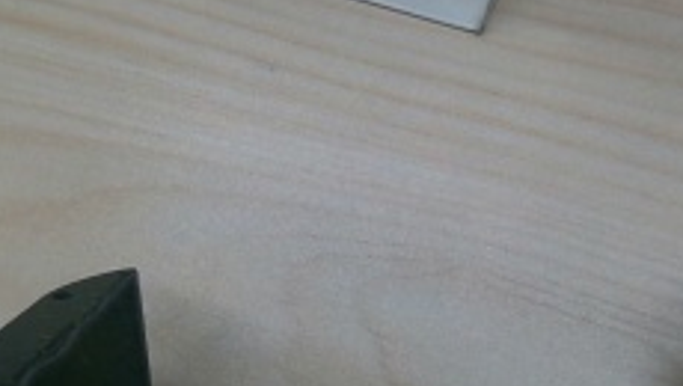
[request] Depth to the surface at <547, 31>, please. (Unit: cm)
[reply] 14 centimetres
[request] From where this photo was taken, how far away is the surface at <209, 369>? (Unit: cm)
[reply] 10 centimetres
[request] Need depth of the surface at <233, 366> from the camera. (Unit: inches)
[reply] 4 inches
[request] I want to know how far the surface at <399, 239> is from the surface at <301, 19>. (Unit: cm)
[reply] 6 centimetres
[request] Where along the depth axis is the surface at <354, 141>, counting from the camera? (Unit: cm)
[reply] 12 centimetres
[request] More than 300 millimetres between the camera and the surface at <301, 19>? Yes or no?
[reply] No
